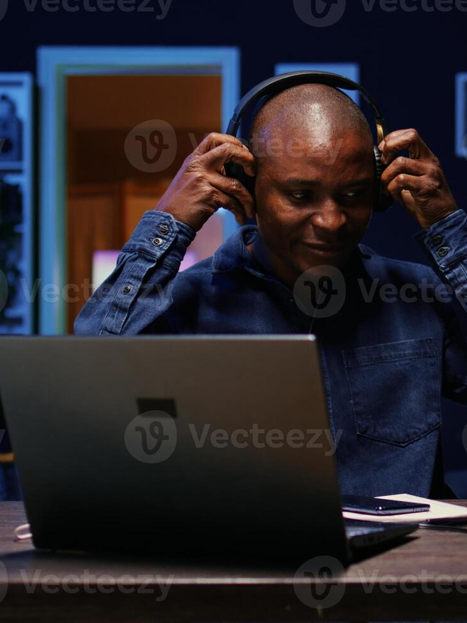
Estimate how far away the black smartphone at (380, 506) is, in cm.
115.3
